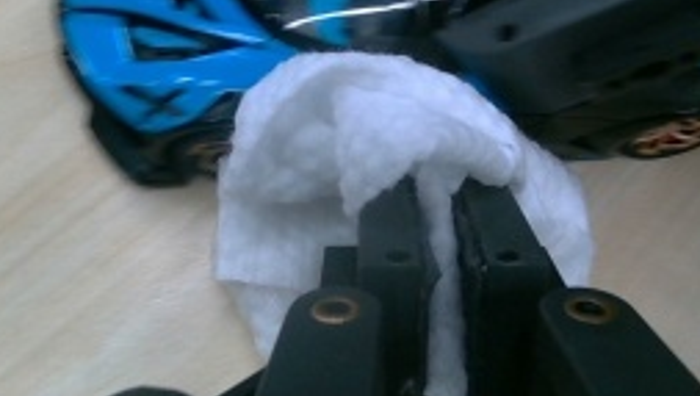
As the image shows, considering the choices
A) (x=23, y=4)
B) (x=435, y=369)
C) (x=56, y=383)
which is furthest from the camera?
(x=23, y=4)

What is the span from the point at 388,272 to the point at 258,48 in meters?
0.055

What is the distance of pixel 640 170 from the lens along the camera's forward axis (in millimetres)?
133

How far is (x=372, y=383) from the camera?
0.171 ft

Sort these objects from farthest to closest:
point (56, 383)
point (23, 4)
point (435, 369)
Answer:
point (23, 4) → point (56, 383) → point (435, 369)

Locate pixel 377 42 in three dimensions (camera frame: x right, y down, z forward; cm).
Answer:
(0.5, -2.7, 10.5)

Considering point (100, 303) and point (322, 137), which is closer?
point (322, 137)

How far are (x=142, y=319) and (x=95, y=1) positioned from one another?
57 millimetres

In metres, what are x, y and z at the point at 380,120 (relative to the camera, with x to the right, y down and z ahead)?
(0.004, -0.010, 0.076)

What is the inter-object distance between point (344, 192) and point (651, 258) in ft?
0.265

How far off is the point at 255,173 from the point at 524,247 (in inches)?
1.46

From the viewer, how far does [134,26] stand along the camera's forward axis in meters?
0.106

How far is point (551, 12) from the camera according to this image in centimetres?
8.2

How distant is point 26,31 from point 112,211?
0.044 meters

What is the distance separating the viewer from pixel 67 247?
0.109 metres

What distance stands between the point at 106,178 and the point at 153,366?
0.036m

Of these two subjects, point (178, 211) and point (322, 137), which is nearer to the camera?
point (322, 137)

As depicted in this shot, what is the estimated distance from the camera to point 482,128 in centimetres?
8.1

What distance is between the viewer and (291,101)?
0.257 ft

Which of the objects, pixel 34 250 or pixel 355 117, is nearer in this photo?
pixel 355 117

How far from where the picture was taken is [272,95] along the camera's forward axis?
0.080 m

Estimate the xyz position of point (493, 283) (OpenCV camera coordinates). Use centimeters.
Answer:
(1.5, 0.9, 6.4)

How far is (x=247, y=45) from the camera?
104 millimetres
